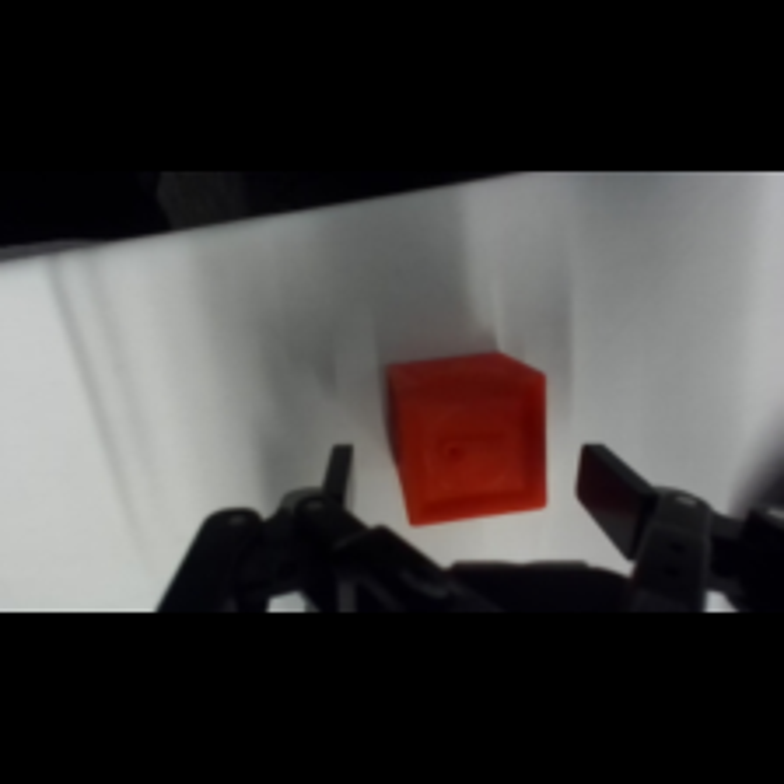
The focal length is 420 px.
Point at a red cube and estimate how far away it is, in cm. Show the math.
Location: (467, 439)
Edges: (393, 445), (543, 428)
Apparent size = sqrt((543 - 393)^2 + (445 - 428)^2) = 151 px
True size ≈ 5.7 cm
Depth = focal length * true size / apparent size = 420 * 5.7 / 151 = 15.9 cm
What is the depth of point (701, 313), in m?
0.20
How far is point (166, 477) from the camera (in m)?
0.21
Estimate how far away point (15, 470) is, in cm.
20.2
